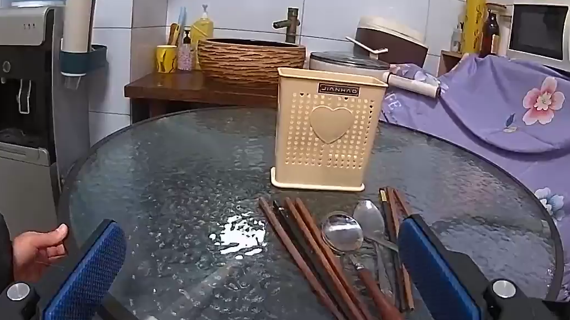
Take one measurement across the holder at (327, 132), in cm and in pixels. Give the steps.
Real size ~ 13.5 cm
Edges: (277, 127), (375, 134)
Size in the image = sqrt((375 - 277)**2 + (134 - 127)**2) = 98 px
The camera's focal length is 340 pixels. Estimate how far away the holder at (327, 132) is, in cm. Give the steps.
Distance = focal length * real size / size in the image = 340 * 13.5 / 98 = 46.8 cm
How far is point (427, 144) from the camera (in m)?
0.705
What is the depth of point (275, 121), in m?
0.778
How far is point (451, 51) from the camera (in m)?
1.426
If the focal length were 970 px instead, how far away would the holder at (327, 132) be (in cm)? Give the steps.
Distance = focal length * real size / size in the image = 970 * 13.5 / 98 = 133.6 cm
